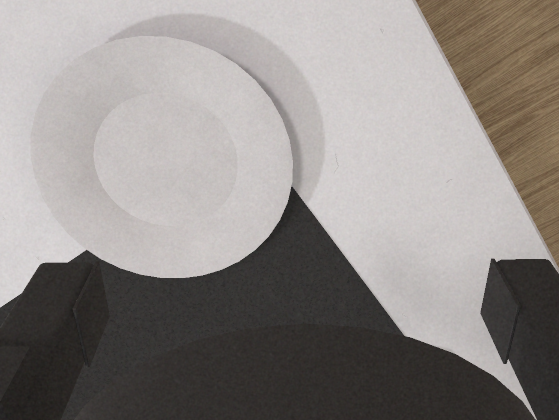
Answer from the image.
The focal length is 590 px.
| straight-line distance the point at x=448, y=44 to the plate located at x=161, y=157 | 0.851 metres |
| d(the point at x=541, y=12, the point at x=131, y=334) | 0.966 metres |
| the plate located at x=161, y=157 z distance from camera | 0.402 metres |
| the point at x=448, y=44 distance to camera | 1.106 metres |
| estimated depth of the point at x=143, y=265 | 0.429 metres |
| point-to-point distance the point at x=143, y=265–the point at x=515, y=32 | 0.930 metres |
